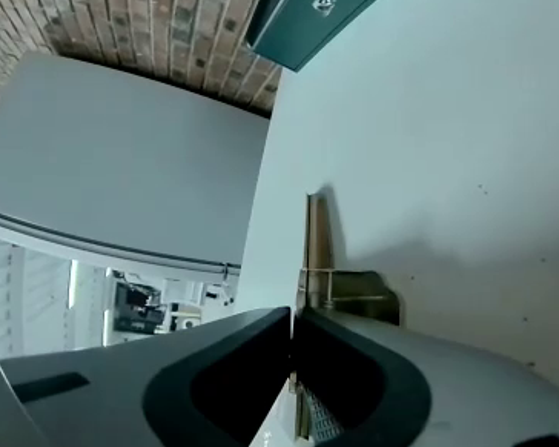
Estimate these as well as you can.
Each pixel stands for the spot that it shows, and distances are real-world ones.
The point at (244,134) and the point at (154,120) sit about 274 mm from each other.
The extra depth of the point at (154,120) over the point at (123,5) is 229 mm.
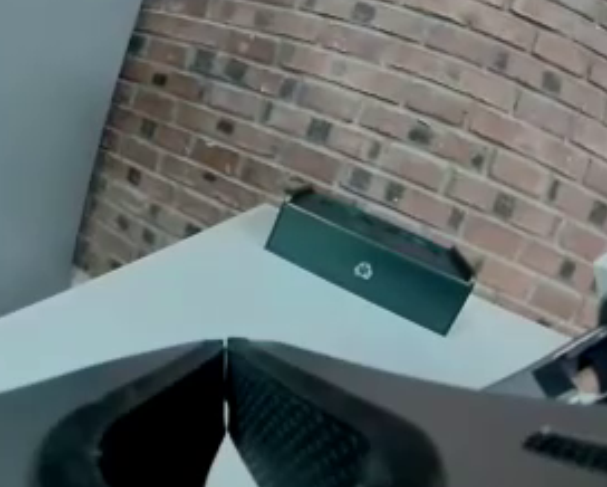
The point at (451,65) and the point at (489,356) sit about 464 mm from each other.
The extra depth of the point at (338,99) over the point at (72,320) is 407 mm.
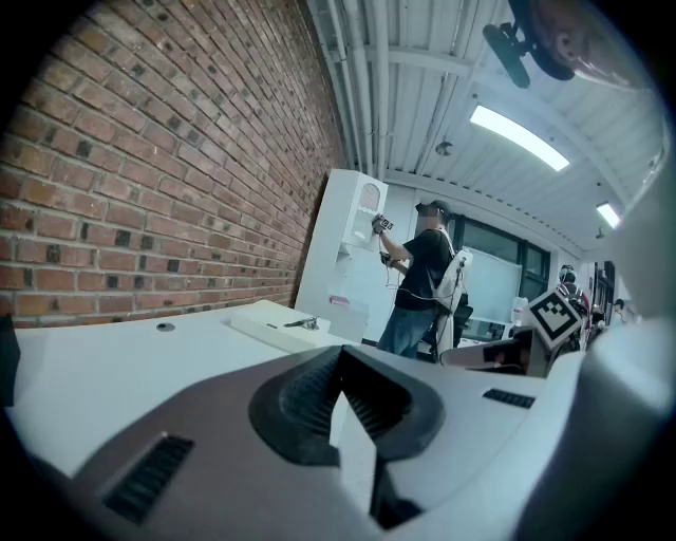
The point at (221,183) and the clip at (303,323) sit about 620 mm from each other.
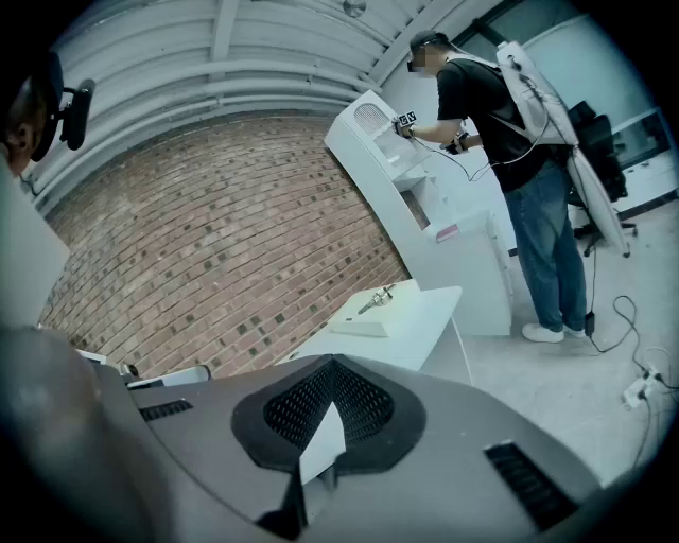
The clip at (378,301) and the point at (477,221) sit about 912 mm from each other.
